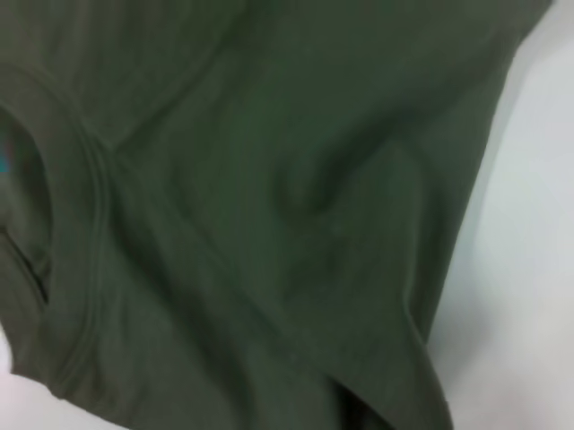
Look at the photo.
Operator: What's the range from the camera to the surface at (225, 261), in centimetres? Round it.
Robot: Close to 22 centimetres.
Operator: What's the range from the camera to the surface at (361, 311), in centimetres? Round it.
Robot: Close to 21 centimetres.
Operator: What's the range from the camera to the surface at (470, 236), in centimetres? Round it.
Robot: Close to 20 centimetres.
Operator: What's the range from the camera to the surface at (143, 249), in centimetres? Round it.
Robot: Close to 23 centimetres.
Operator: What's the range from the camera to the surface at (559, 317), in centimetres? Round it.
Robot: Close to 19 centimetres.
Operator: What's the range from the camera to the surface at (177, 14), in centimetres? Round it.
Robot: Close to 24 centimetres.
